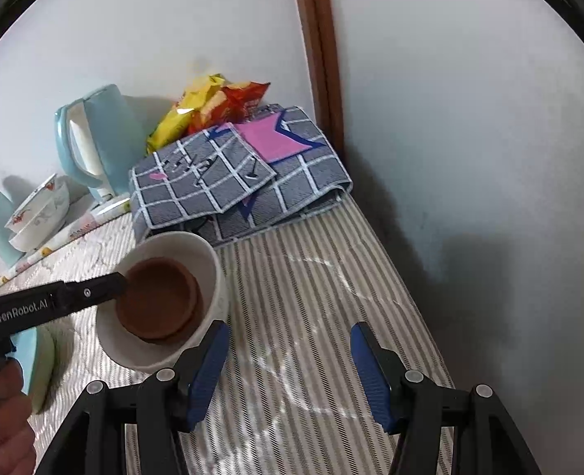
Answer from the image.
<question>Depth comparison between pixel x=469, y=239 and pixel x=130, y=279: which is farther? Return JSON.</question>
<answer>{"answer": "pixel x=469, y=239"}</answer>
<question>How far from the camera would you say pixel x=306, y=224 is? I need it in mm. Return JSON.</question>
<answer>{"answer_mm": 272}</answer>
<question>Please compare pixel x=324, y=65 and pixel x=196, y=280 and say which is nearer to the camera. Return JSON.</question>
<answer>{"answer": "pixel x=196, y=280"}</answer>
